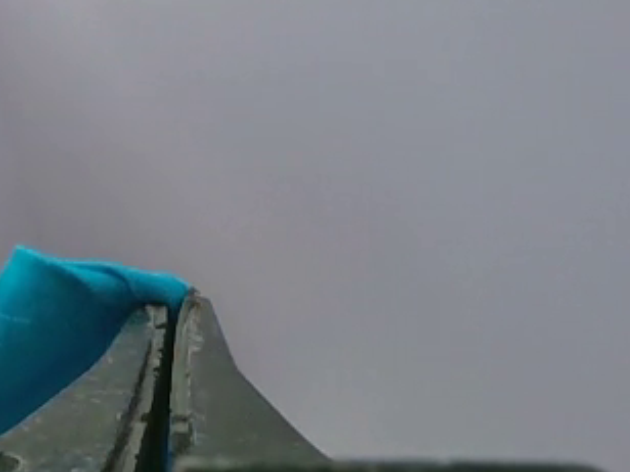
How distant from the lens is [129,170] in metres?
1.095

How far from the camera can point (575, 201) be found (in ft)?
2.728

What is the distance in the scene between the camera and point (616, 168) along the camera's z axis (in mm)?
800

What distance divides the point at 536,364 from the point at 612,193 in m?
0.219

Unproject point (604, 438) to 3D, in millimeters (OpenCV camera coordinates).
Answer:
(309, 219, 921)

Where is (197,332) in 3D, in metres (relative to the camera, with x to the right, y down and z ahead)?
(-0.018, 0.014, 0.118)

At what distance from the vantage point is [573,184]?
2.705 ft

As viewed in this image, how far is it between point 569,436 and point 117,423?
0.930 m

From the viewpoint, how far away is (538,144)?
2.703 feet

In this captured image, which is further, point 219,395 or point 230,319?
point 230,319

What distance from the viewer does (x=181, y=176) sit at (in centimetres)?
105.4

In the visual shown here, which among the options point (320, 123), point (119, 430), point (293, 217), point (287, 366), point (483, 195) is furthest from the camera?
point (287, 366)

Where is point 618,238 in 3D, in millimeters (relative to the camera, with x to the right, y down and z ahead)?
(292, 1, 826)

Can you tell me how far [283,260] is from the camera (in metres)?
1.029

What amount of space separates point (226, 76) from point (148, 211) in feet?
0.822

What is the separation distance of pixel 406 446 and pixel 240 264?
315 mm

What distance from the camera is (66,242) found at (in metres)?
1.218

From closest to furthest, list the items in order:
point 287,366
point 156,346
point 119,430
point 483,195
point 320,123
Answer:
point 119,430 → point 156,346 → point 483,195 → point 320,123 → point 287,366

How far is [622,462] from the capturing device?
3.030ft

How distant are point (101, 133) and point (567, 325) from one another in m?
0.642

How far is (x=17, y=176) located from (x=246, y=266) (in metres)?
0.421

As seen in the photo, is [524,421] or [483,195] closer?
[483,195]

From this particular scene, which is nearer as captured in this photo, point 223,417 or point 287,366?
point 223,417
